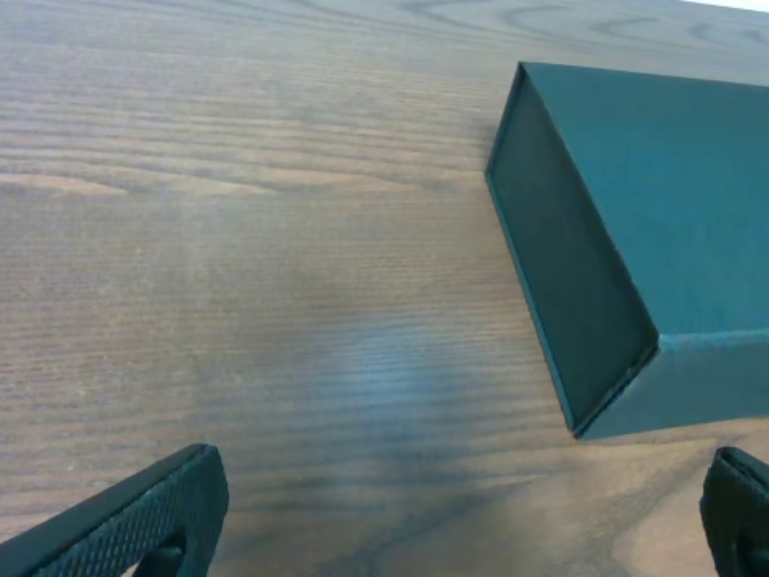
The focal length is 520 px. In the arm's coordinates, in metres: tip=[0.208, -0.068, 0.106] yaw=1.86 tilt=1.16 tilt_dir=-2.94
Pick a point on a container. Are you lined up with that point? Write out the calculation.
Container: pixel (729, 241)
Going straight down, the gripper lands: below the picture
Error right in the picture ≈ 0.125 m
Error up in the picture ≈ 0.121 m
Picture right, in the arm's axes = (cos(yaw), sin(yaw)) = (cos(1.86), sin(1.86)) = (-0.285, 0.958)
Picture up, in the arm's axes = (-sin(yaw), cos(yaw)) = (-0.958, -0.285)
Move = error right · picture right + error up · picture up = 0.125 · (-0.285, 0.958) + 0.121 · (-0.958, -0.285) = (-0.152, 0.085) m
Goal = tip + move = (0.208, -0.068) + (-0.152, 0.085) = (0.056, 0.017) m
Distance to move = √((-0.152)² + 0.085²) = 0.174 m
Lined up (within 0.02 m)? 0.174 ≥ 0.02, so no
